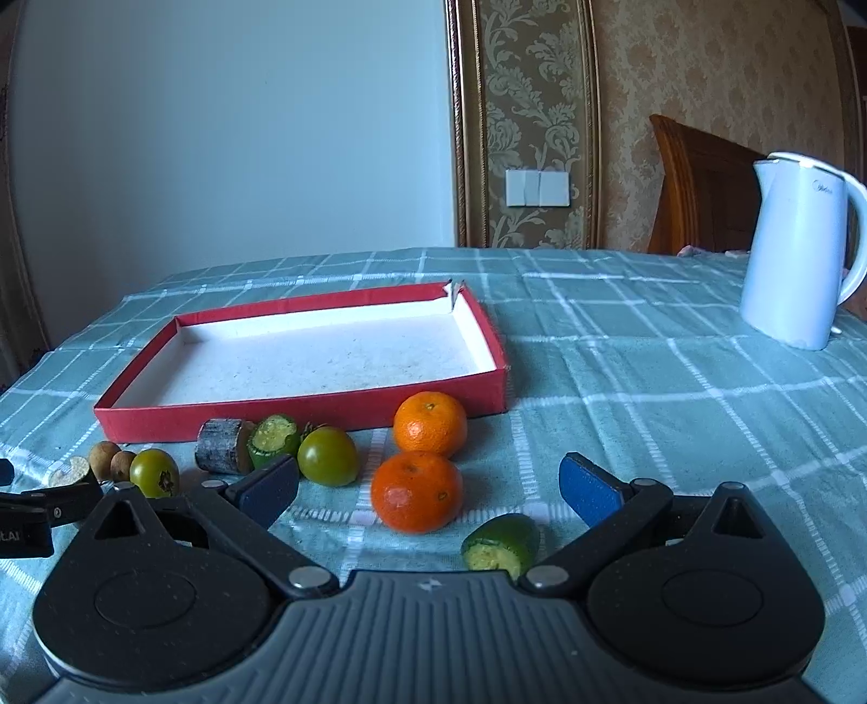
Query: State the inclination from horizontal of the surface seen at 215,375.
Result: 1 degree
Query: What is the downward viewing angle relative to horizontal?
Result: 27 degrees
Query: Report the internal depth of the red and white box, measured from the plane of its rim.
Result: 3.2 cm
